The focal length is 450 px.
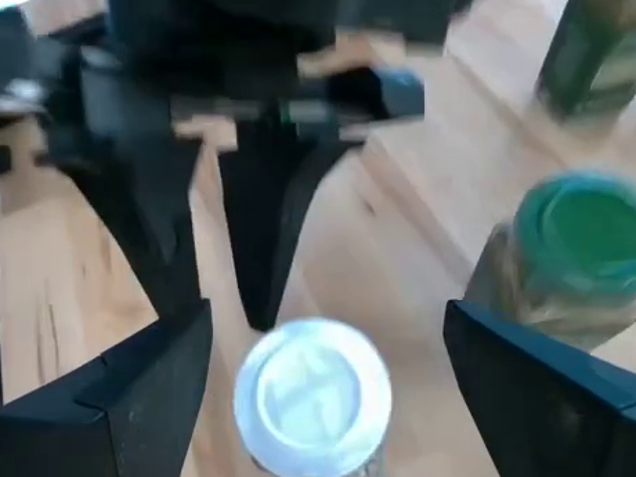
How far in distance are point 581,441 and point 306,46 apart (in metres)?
0.122

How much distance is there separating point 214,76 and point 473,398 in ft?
0.341

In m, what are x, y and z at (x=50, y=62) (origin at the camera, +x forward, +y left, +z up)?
(0.091, 0.056, 0.037)

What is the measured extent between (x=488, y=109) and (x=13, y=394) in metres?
0.346

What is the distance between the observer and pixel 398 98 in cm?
17.0

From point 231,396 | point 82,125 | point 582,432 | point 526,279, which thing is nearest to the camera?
point 582,432

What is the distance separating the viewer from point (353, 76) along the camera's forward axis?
16.9cm

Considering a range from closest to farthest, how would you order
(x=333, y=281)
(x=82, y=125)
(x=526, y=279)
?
1. (x=82, y=125)
2. (x=526, y=279)
3. (x=333, y=281)

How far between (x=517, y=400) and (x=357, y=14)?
7.9 cm

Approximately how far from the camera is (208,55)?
4.73 inches

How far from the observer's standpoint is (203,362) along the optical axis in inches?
3.81

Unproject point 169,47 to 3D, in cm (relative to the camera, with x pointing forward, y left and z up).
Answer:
(11.5, 3.9, 5.0)

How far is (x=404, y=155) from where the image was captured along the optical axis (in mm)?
297

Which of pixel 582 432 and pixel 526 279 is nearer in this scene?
pixel 582 432

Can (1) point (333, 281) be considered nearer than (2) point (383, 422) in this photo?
No

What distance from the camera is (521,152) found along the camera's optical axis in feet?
0.944

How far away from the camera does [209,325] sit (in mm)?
102

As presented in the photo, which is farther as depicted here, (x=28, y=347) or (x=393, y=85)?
(x=28, y=347)

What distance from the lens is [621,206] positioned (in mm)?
144

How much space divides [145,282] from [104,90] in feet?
0.209

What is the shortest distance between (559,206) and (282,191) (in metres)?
0.089

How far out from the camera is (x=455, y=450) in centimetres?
21.1

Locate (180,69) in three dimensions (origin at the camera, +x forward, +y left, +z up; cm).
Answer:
(11.9, 3.7, 4.6)
